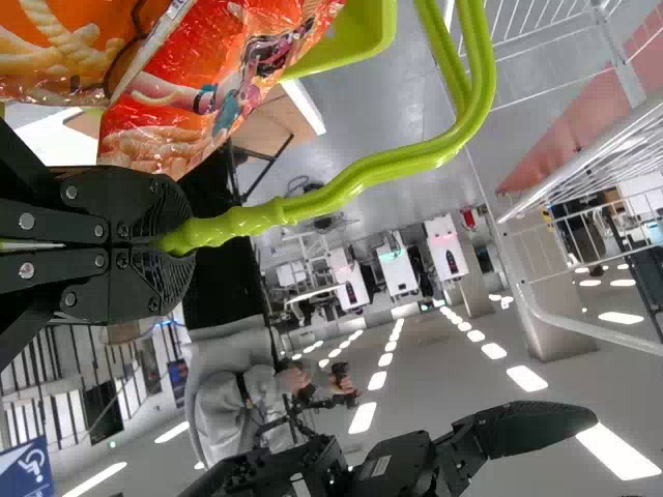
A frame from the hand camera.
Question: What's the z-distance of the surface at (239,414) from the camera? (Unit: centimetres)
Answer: Somewhere near 157.6 cm.

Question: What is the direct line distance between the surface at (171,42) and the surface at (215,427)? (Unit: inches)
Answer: They're about 63.4 in apart.

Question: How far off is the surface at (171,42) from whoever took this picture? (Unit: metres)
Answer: That's 0.196 m.

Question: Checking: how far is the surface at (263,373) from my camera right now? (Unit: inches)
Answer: Looks like 63.8 in.

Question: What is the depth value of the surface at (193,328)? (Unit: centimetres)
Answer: It's 168.2 cm away.

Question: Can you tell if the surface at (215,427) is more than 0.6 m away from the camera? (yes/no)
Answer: Yes.

